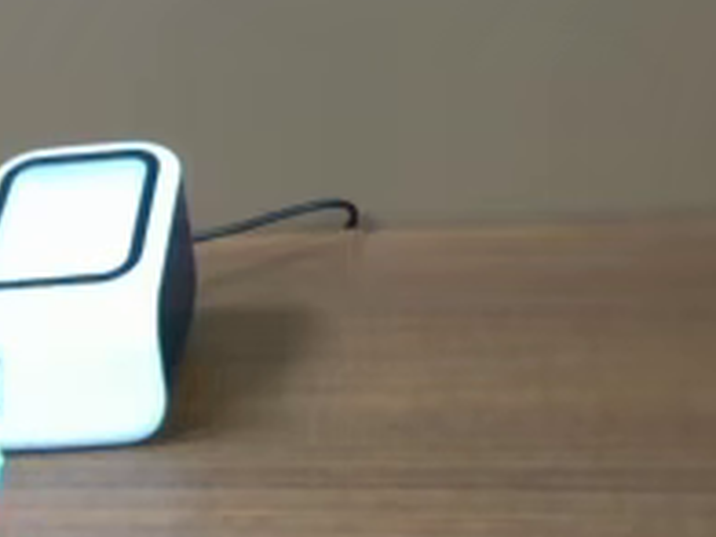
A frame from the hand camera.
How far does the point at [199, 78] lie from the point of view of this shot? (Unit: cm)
I'd estimate 62.3 cm.
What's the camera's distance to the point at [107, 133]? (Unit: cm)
Looks like 64.6 cm.
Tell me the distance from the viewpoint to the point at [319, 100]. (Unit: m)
The depth is 0.618 m.
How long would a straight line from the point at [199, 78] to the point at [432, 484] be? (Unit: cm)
Straight line: 28.5 cm.
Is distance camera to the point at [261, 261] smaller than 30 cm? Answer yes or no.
no
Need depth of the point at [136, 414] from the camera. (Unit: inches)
18.7 in or so.
